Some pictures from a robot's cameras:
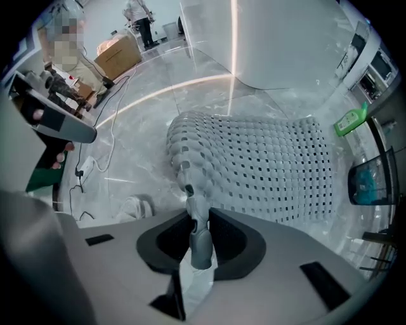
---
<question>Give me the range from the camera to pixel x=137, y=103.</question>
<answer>Roughly 17.6 inches.</answer>
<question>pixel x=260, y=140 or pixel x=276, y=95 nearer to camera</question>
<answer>Pixel x=260, y=140 is nearer the lens.</answer>
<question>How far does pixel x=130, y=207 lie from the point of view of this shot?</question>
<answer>It's roughly 9.2 inches from the lens.</answer>
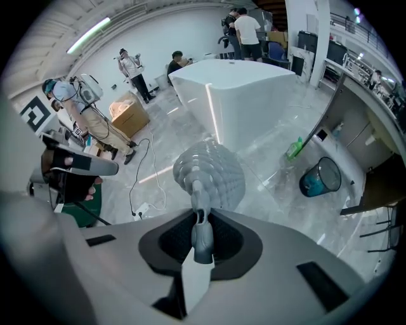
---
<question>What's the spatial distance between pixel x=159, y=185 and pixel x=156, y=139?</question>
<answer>That's roughly 27.8 inches.</answer>
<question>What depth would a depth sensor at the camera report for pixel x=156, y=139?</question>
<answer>Its depth is about 51.5 inches.</answer>
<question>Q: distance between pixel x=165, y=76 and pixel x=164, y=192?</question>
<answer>The distance is about 139.9 inches.</answer>
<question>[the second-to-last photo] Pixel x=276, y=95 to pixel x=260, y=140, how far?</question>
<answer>Roughly 12.5 inches.</answer>
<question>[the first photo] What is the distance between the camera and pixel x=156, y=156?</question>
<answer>Roughly 12.5 inches from the viewpoint.</answer>
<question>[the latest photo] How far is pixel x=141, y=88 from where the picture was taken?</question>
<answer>I'd estimate 89.2 inches.</answer>
